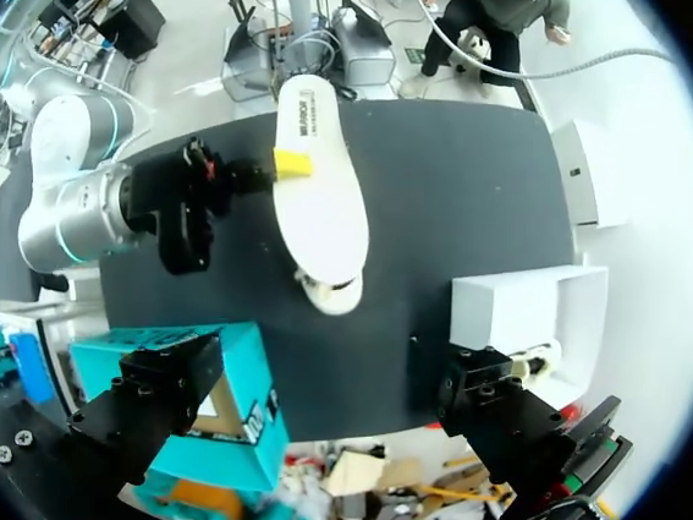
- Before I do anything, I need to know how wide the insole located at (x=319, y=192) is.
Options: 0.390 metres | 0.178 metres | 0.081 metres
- 0.081 metres
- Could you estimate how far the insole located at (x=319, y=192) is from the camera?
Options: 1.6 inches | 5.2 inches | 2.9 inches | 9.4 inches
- 9.4 inches
